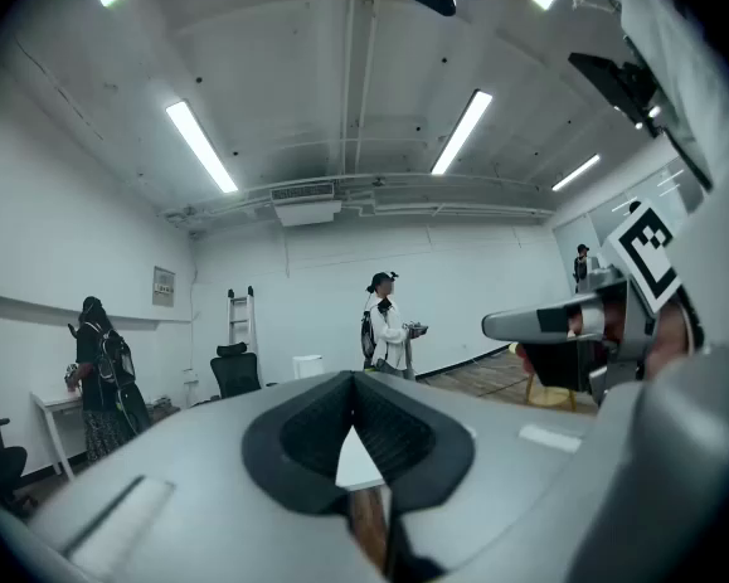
Q: Depth-wise, which is further back, the point at (499, 287) or the point at (305, 275)?
A: point at (499, 287)
Q: Depth-wise, which is further back, the point at (372, 343) or the point at (526, 270)?
A: point at (526, 270)
Q: Depth-wise, which is further back, the point at (266, 120) or the point at (447, 262)?
A: point at (447, 262)
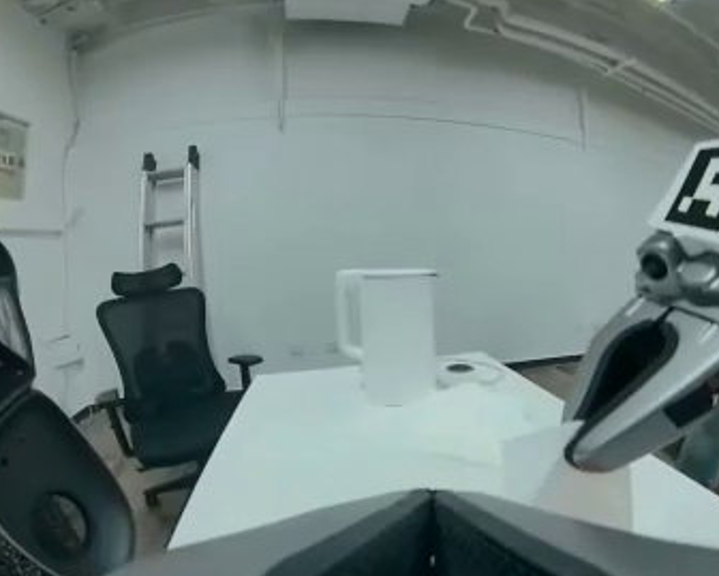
Q: Depth-wise, which is further back, the point at (482, 461) or the point at (339, 138)?
A: point at (339, 138)
Q: Depth-wise, which is further back, the point at (285, 105) or the point at (527, 538)?
A: point at (285, 105)
